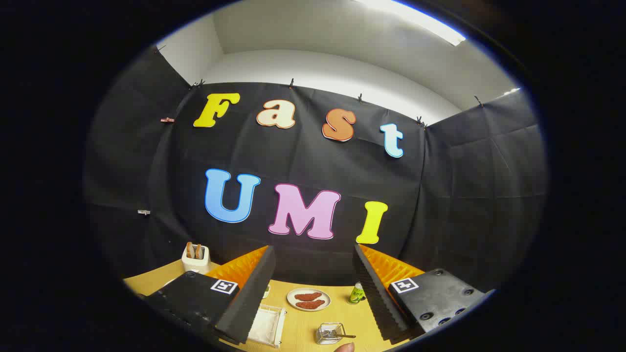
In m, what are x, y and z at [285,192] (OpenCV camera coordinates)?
(-0.156, 0.061, 0.793)

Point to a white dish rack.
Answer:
[266, 325]

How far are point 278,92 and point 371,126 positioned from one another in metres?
0.639

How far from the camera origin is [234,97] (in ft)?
2.586

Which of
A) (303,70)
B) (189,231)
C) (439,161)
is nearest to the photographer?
(189,231)

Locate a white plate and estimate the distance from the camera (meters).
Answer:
(308, 299), 0.536 meters

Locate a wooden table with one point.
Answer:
[303,337]

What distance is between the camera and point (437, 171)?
82.1cm

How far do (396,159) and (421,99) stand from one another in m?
0.959

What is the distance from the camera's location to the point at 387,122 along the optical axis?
0.926 metres

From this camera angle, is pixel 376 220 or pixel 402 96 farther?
pixel 402 96

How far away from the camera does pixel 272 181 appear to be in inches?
31.08

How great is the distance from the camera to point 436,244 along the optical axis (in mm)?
686

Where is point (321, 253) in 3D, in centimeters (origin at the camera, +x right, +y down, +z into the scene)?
(2.8, 43.9, 79.1)

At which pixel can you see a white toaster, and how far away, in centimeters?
(195, 257), 45.9 centimeters

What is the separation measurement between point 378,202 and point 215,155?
96.8 centimetres

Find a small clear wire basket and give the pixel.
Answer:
(328,333)

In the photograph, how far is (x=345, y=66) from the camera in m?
1.039

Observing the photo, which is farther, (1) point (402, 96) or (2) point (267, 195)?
(1) point (402, 96)

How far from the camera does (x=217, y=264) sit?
690 mm

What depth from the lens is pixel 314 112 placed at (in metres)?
0.855

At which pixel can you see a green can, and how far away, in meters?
[357,293], 0.501 meters

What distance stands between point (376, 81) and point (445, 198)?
1189mm
